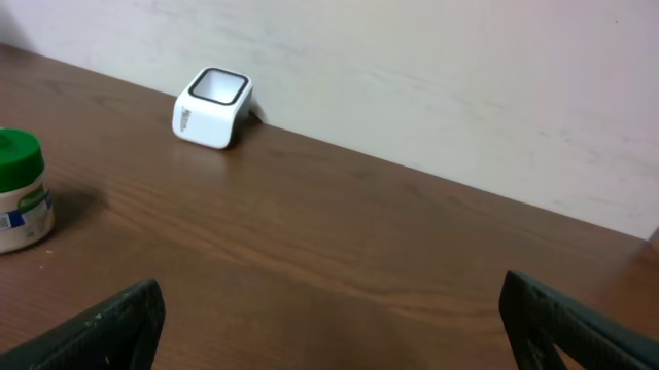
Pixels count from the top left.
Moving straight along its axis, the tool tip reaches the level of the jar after 15.4 centimeters.
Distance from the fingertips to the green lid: 27.6 centimeters.
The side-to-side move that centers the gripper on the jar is 23.4 centimeters left.
